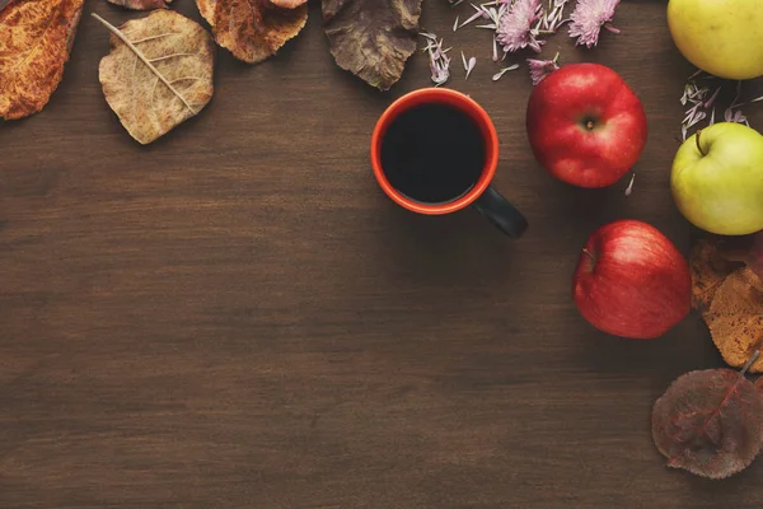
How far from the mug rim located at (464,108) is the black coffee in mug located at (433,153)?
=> 0.035 meters
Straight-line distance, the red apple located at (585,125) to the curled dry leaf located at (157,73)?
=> 0.289 meters
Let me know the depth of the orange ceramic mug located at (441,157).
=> 0.838 meters
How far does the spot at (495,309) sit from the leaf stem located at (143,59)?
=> 0.292 meters
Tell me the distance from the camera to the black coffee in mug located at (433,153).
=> 0.838 meters
